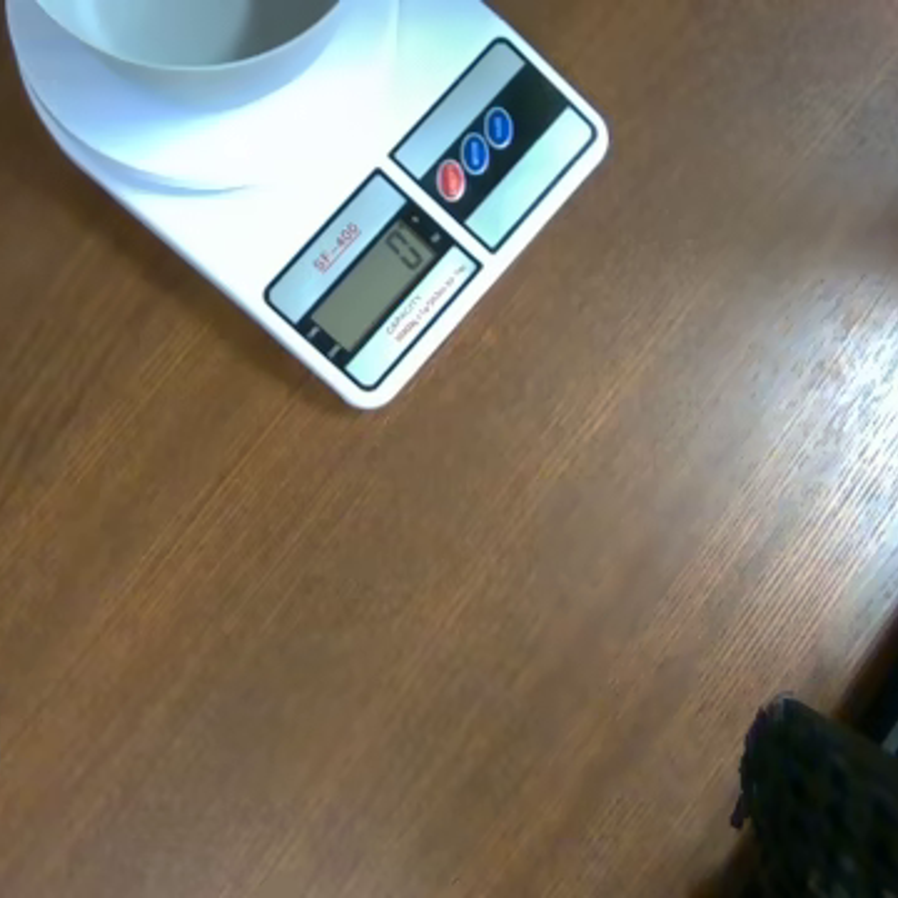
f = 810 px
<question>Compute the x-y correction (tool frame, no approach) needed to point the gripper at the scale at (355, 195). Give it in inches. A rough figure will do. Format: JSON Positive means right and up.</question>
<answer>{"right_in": 0, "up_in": 1}</answer>
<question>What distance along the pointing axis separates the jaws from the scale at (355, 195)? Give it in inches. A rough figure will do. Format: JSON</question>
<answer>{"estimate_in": 10}</answer>
